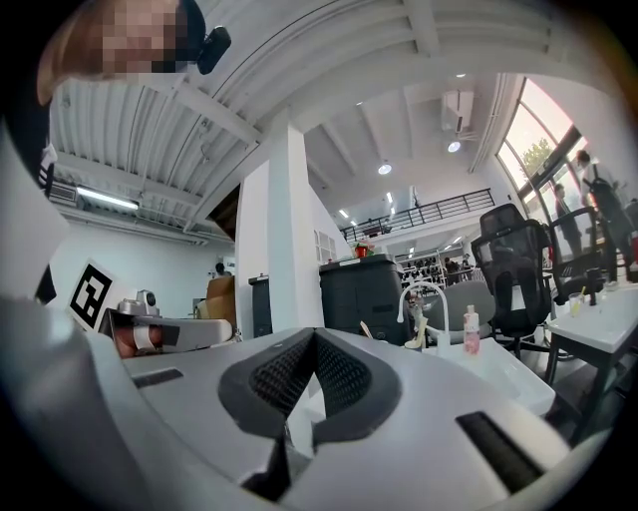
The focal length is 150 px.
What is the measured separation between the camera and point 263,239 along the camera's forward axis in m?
1.88

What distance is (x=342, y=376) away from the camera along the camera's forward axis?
71mm

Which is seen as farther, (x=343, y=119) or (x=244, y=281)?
(x=343, y=119)

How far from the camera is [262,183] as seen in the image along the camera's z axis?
206.3 cm

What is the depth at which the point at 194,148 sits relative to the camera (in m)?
1.35

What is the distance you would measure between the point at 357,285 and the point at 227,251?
170.98 inches

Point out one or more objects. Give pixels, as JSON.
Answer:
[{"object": "bright windows", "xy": [543, 139]}]

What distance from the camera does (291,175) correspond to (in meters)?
0.95

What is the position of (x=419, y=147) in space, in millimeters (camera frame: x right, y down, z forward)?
(3693, -3843, 4184)

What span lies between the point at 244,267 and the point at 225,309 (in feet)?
1.71

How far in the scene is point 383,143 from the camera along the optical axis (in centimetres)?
430.5

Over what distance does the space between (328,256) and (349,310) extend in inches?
72.37

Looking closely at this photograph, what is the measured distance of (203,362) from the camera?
4.7 cm

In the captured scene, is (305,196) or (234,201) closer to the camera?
(305,196)

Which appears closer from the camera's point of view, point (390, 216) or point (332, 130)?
point (332, 130)

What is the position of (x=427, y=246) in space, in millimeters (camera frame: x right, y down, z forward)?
(4673, -293, 5590)

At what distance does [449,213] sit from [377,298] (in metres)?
6.13

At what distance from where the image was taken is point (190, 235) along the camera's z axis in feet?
9.86
